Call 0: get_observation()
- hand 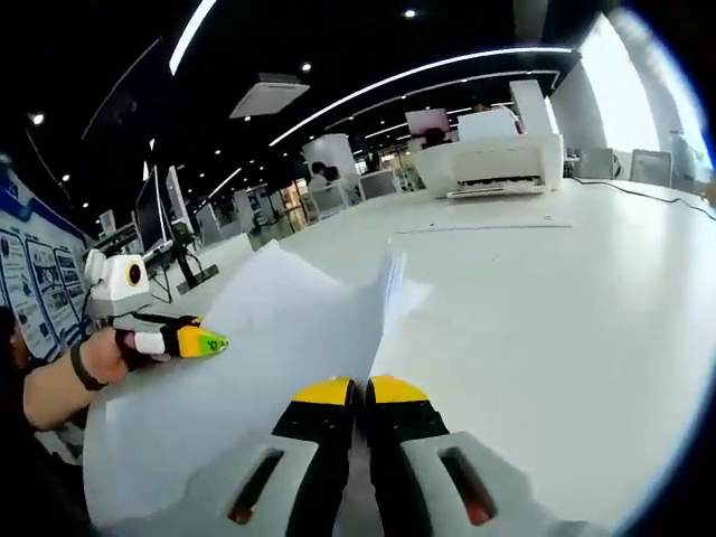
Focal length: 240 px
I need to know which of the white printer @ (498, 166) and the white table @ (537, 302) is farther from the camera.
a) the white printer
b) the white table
a) the white printer

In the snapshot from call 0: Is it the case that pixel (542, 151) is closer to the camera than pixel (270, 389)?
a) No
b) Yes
a) No

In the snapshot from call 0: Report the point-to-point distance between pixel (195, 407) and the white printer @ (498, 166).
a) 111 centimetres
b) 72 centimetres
b) 72 centimetres

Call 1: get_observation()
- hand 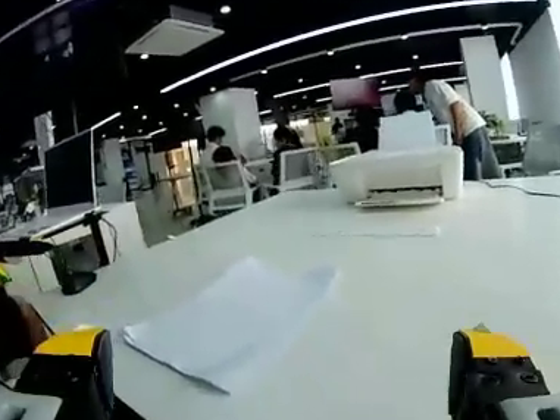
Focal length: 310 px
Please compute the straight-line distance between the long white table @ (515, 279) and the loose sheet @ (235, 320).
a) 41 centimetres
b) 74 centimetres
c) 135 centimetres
a) 41 centimetres

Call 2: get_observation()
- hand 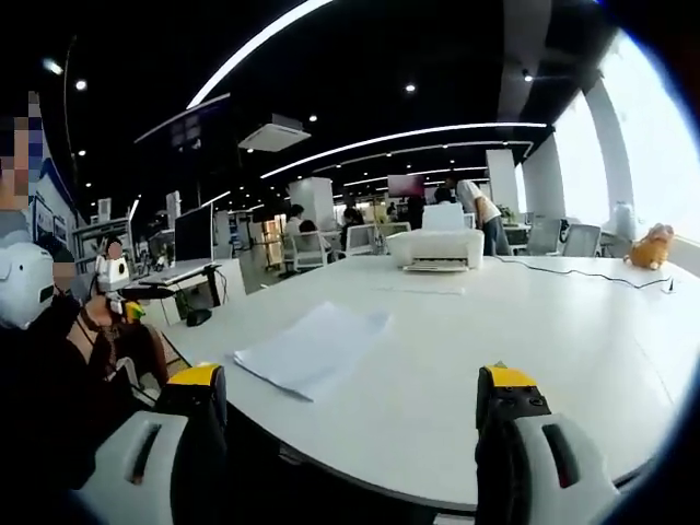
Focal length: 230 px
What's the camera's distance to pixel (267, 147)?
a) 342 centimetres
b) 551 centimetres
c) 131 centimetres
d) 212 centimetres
a) 342 centimetres

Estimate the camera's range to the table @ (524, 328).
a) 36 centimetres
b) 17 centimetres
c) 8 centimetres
a) 36 centimetres

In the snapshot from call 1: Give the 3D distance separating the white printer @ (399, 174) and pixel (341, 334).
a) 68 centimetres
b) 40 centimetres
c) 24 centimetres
a) 68 centimetres

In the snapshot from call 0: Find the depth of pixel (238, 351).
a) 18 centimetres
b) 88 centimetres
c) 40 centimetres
a) 18 centimetres

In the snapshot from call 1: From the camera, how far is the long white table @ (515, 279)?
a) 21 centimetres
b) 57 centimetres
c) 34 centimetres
c) 34 centimetres

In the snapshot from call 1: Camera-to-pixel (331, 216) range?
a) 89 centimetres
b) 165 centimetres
a) 89 centimetres

